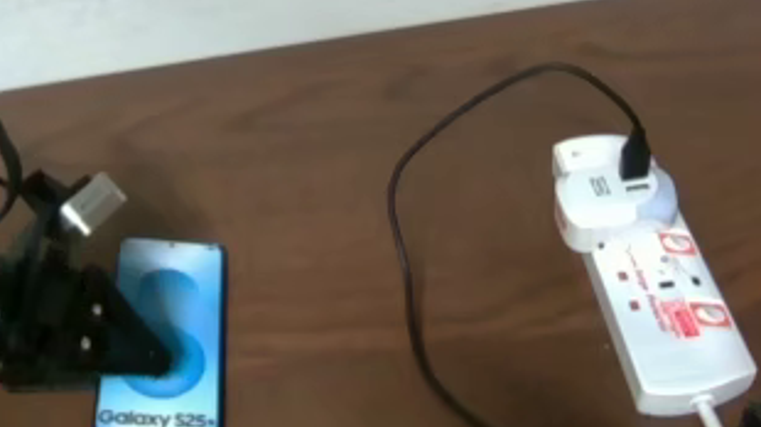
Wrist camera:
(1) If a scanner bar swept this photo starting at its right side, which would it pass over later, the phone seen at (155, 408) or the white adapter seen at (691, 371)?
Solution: The phone
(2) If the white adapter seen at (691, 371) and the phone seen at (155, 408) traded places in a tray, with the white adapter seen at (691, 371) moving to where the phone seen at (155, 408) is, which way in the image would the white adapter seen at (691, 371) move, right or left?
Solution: Left
